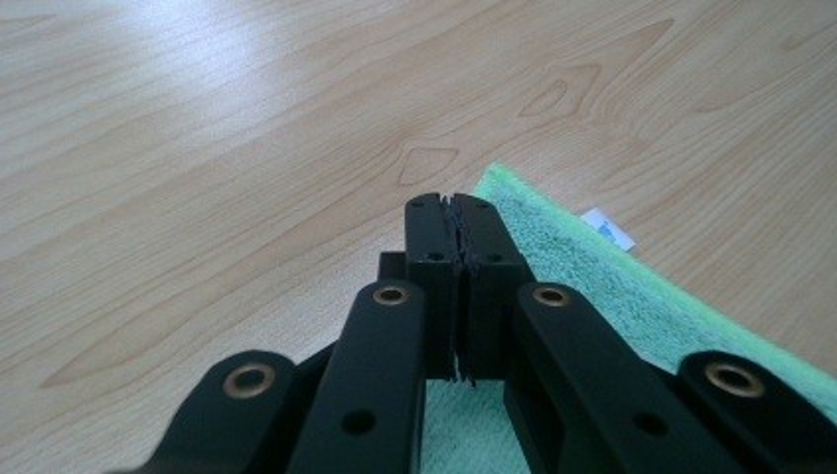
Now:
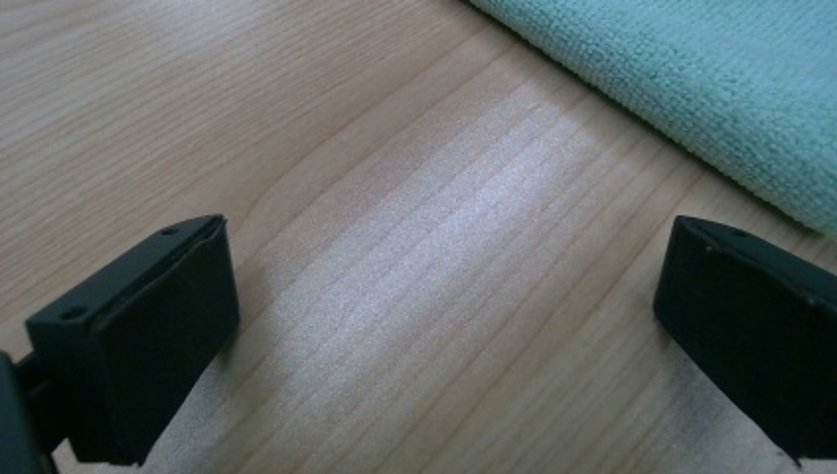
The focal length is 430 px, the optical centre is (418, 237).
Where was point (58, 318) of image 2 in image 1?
on the gripper
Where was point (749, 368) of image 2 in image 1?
on the gripper
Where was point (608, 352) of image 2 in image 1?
out of view
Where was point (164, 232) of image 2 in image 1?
on the gripper
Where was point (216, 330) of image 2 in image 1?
on the gripper
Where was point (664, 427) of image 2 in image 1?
out of view
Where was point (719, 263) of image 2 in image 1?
on the gripper
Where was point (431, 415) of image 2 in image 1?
out of view
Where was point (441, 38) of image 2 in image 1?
out of view
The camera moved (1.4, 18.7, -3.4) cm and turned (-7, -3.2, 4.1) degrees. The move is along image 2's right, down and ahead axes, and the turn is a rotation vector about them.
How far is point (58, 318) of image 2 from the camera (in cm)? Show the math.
Same point in image 1: it moves with the camera, so can't triangulate
Depth by eye ≈ 5.2 cm
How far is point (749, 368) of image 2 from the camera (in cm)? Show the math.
Same point in image 1: it moves with the camera, so can't triangulate
Depth by eye ≈ 6.7 cm
